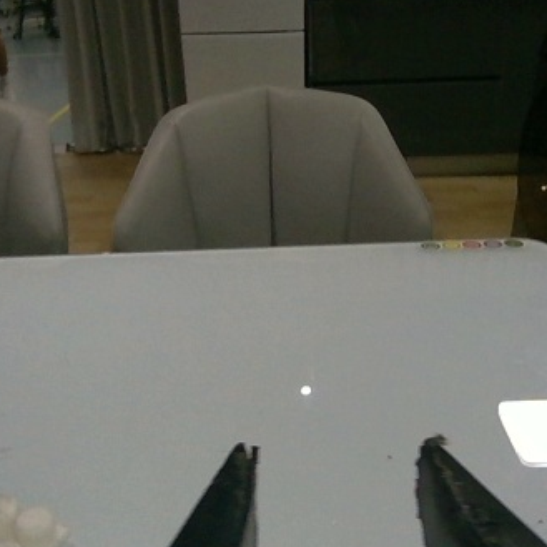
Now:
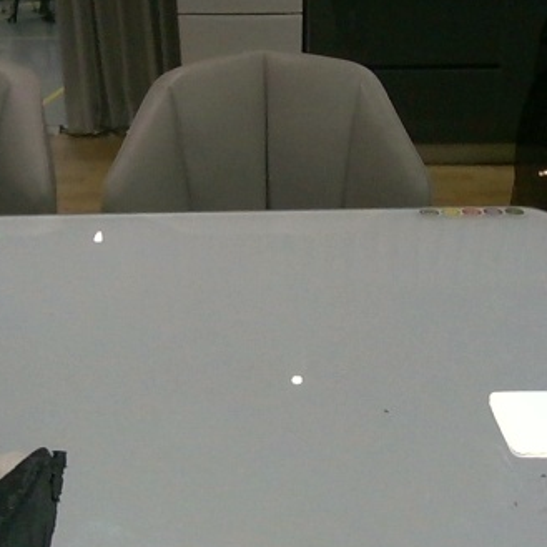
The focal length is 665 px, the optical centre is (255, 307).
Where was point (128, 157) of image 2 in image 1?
[137, 195]
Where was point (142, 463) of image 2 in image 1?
[157, 513]
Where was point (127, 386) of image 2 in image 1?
[141, 434]
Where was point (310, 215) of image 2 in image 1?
[314, 250]
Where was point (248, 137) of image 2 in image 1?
[253, 171]
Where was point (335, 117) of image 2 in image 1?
[336, 151]
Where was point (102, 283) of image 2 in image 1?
[114, 325]
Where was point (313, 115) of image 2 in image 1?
[315, 149]
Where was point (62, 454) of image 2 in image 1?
on the gripper
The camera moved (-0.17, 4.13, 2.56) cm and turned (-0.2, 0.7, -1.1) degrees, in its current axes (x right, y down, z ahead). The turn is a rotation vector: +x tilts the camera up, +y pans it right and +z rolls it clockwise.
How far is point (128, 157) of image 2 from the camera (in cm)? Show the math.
In image 1: (137, 195)
Lens distortion: small
Without the rotation = (137, 195) rotated by (0.2, -0.7, 1.1) degrees = (131, 190)
Disparity in y = 190 − 157 = 33 px
Pixels from centre = 190 − 307 = -117 px
Depth = (focal length × move down − pixels from centre × move ahead) / disparity = (665 × 4.13 − (-117) × 2.56) / 33 = (2746.45 − (-299.52)) / 33 = 3045.97 / 33 = 92.3 cm
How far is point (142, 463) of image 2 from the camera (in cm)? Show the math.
In image 1: (157, 513)
Lens distortion: small
Without the rotation = (157, 513) rotated by (0.2, -0.7, 1.1) degrees = (145, 509)
Disparity in y = 509 − 463 = 46 px
Pixels from centre = 509 − 307 = 202 px
Depth = (focal length × move down − pixels from centre × move ahead) / disparity = (665 × 4.13 − 202 × 2.56) / 46 = (2746.45 − 517.12) / 46 = 2229.33 / 46 = 48.5 cm
